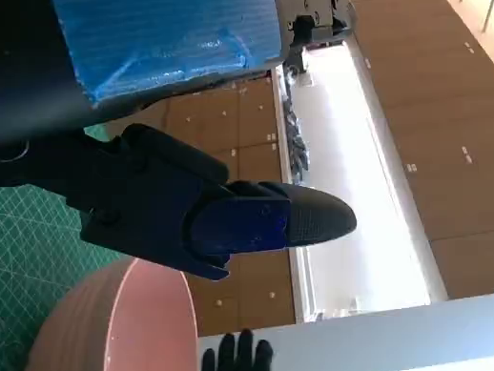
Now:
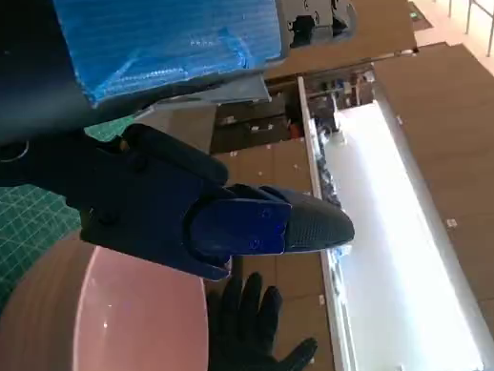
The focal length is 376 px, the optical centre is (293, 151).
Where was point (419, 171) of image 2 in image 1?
[384, 116]
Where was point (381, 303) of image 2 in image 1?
[340, 242]
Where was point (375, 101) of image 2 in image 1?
[344, 43]
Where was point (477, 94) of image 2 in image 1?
[446, 41]
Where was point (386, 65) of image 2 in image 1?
[358, 5]
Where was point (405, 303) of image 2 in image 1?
[363, 242]
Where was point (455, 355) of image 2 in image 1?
[405, 288]
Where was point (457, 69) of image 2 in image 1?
[429, 13]
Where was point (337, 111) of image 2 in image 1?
[305, 51]
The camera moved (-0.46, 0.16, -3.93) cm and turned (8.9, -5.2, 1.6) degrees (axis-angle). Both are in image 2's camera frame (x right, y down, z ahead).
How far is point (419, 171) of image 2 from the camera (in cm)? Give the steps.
In image 1: (384, 116)
Lens distortion: small
Corrected for the turn = (384, 116) rotated by (-8.9, 5.2, -1.6) degrees = (421, 171)
Disparity in x = 421 - 419 = 2 px, too small to triangulate
Depth by eye ≈ 237.2 cm
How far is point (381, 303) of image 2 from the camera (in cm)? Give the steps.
In image 1: (340, 242)
Lens distortion: small
Corrected for the turn = (340, 242) rotated by (-8.9, 5.2, -1.6) degrees = (382, 307)
Disparity in y = 307 - 303 = 4 px, too small to triangulate
Depth by eye ≈ 200.8 cm
